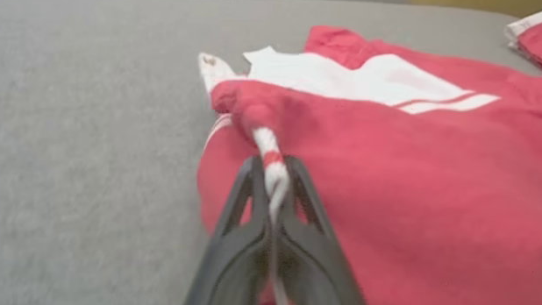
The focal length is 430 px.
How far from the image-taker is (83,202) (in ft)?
0.547

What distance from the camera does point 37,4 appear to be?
0.292 meters

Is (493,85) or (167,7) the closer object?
(493,85)

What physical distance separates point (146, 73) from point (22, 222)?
4.43 inches

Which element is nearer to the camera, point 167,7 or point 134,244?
point 134,244

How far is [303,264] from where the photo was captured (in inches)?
2.97

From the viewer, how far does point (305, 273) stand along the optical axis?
0.244 ft

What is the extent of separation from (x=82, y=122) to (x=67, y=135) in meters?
0.010

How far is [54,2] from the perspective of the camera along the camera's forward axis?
300mm

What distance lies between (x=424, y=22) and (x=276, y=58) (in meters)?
0.247

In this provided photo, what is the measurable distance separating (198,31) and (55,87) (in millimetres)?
114

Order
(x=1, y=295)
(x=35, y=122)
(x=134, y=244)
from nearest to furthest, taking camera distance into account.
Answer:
(x=1, y=295) → (x=134, y=244) → (x=35, y=122)

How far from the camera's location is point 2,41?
0.240 m

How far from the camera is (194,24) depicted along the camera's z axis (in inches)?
12.10

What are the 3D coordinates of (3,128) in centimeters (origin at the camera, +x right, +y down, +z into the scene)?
(-11.8, -1.1, 18.6)

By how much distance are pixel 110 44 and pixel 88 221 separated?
0.137 meters

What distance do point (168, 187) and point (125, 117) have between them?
49 mm

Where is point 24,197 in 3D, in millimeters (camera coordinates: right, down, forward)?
(-94, 17, 163)

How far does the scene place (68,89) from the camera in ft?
0.706

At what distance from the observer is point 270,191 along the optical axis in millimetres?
90

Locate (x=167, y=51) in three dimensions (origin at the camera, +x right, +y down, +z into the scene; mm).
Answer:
(-65, -63, 264)

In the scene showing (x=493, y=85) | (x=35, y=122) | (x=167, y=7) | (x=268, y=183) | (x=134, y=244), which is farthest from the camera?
(x=167, y=7)

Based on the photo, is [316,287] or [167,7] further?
[167,7]
